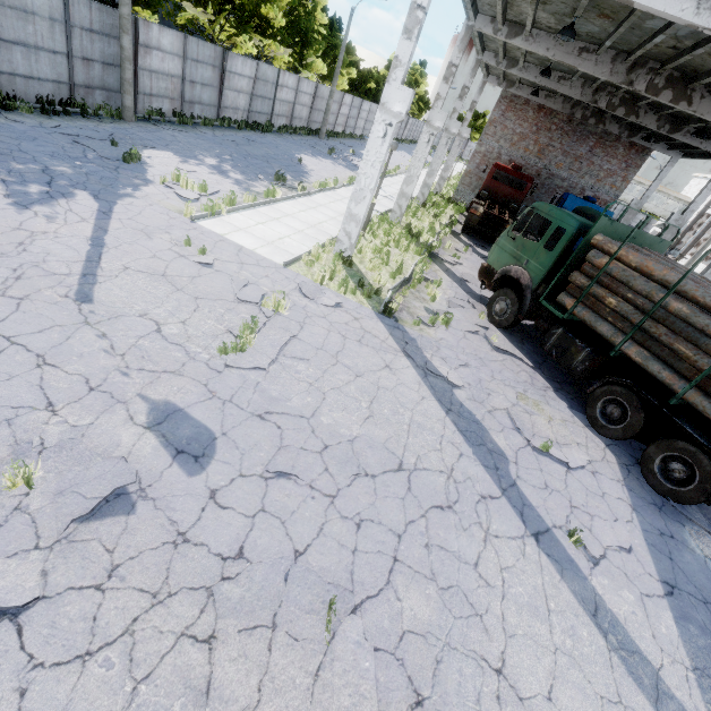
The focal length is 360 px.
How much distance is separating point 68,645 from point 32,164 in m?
12.0

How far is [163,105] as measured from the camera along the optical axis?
60.6ft

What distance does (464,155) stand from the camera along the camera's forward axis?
260 feet

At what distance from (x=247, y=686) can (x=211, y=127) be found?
81.9 ft

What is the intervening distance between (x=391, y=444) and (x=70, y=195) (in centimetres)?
1011

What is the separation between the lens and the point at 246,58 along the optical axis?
21633 millimetres

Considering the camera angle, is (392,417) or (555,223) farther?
(555,223)

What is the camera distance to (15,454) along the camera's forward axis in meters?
4.07

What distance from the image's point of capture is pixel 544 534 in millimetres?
5741

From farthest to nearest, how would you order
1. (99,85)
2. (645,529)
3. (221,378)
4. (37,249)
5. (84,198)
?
(99,85) > (84,198) > (37,249) > (645,529) > (221,378)

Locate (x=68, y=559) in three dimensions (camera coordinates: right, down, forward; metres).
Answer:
(-2.81, 2.00, 3.57)

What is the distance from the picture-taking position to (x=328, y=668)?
3577 mm

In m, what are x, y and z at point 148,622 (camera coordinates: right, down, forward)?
(-1.93, 2.49, 3.41)

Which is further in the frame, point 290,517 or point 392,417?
point 392,417

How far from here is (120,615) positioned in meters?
3.38

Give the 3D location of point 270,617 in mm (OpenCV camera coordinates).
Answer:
(-877, 2687, 3738)

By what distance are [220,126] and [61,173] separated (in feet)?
48.8

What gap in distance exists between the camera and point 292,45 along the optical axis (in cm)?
3154

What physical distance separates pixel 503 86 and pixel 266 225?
2213 cm

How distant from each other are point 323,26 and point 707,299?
38667 millimetres

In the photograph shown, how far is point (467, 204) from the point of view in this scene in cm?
2856

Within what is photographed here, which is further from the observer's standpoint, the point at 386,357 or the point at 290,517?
the point at 386,357

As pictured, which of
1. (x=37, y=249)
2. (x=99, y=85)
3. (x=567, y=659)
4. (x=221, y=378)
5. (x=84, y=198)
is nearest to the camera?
(x=567, y=659)
